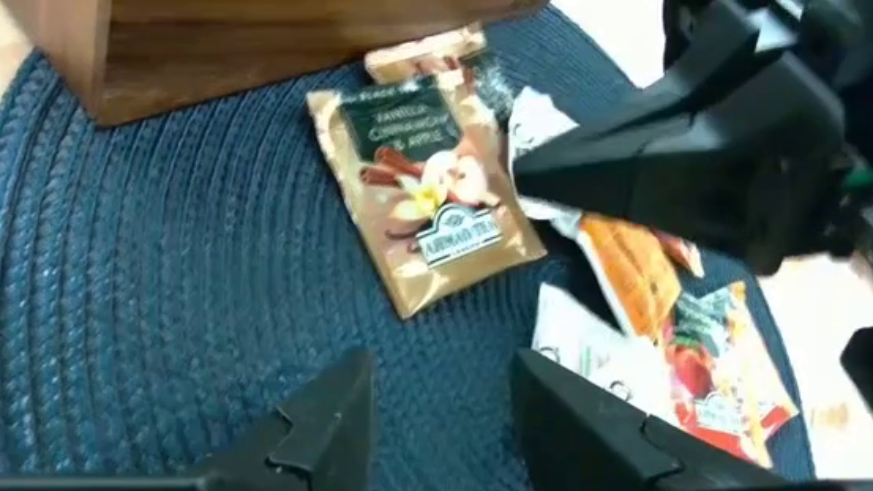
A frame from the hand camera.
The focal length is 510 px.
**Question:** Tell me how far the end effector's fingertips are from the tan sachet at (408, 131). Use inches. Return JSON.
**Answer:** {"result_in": 4.0}

